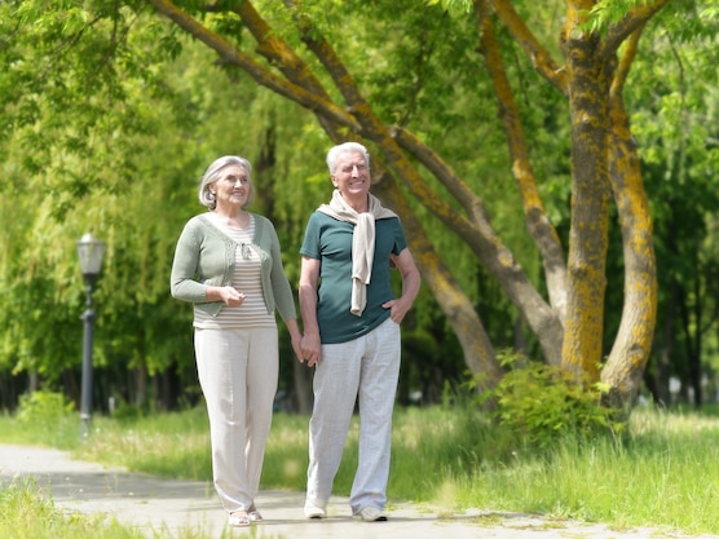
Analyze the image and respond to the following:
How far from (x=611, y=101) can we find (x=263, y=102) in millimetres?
18263

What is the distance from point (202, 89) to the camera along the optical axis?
4218 cm

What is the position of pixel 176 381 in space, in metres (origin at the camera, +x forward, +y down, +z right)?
(66.49, 2.88, -4.69)

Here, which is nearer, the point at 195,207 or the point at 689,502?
the point at 689,502

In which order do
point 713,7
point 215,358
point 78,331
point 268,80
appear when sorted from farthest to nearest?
point 78,331, point 268,80, point 713,7, point 215,358

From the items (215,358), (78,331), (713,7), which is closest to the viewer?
(215,358)

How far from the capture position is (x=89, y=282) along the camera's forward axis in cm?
3683

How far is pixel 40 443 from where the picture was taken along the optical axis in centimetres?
3846

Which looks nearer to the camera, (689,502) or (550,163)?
(689,502)

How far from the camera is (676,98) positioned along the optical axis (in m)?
31.4

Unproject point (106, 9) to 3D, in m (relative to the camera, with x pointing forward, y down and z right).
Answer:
(21.89, -2.19, -2.13)

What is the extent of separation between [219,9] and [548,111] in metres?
25.7

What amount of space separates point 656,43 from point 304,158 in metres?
7.58

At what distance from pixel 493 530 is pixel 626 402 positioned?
7001mm

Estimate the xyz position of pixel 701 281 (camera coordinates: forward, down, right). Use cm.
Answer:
(7634, 34, 1006)

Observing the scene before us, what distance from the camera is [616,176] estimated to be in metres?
22.3

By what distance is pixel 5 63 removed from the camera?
74.6ft

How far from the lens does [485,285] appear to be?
48.8 m

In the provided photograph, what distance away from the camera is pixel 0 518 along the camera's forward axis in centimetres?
1274

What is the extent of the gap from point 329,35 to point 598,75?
3627 millimetres

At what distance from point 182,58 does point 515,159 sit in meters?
17.6

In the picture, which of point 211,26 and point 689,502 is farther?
point 211,26

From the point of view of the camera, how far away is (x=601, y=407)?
1994cm
